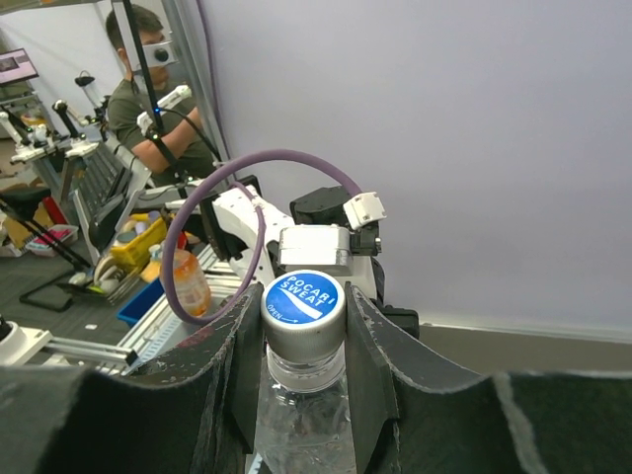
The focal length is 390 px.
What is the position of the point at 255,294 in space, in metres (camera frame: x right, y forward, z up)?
(-0.020, 0.130, -0.018)

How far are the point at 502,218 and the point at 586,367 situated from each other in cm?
29.0

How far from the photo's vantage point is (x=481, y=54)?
57.5 centimetres

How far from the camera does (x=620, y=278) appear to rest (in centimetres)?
69.4

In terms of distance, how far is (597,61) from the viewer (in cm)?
53.5

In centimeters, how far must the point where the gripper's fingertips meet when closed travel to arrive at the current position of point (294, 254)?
7.6

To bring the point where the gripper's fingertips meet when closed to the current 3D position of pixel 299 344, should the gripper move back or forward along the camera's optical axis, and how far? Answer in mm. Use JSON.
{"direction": "back", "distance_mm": 27}

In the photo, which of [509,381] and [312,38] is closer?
[509,381]

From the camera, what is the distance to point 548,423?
0.03 metres

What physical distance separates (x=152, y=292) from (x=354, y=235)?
5.451ft

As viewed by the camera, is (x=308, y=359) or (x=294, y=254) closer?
(x=308, y=359)

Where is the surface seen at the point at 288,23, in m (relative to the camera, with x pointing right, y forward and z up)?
(-0.045, 0.641, 0.362)

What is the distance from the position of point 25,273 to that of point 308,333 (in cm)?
360.7

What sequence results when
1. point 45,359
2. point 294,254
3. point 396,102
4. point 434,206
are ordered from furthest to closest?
point 45,359
point 434,206
point 396,102
point 294,254

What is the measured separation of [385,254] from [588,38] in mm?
492

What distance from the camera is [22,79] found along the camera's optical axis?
2879 millimetres

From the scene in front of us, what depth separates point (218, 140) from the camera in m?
0.79

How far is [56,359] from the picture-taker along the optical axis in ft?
2.99

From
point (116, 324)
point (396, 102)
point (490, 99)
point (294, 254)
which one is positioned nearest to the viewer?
point (294, 254)

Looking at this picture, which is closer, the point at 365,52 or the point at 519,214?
the point at 365,52

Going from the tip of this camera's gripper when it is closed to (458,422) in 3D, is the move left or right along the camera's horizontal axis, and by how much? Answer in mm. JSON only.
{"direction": "right", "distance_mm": 21}

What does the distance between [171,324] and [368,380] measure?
3.136 feet

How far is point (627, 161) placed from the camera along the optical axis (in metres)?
0.59

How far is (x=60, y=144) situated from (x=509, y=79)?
3.08 m

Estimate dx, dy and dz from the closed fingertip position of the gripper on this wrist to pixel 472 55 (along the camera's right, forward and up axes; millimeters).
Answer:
(240, 430, 299)

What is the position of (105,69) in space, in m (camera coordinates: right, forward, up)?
(-1.730, 3.142, 1.401)

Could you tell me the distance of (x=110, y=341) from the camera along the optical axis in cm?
208.0
